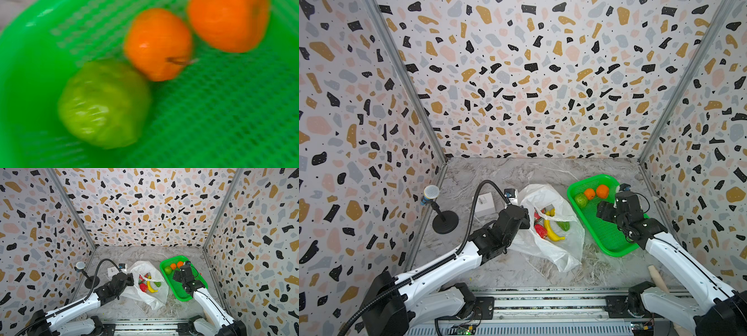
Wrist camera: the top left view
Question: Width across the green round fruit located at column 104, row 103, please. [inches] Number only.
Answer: 2.6

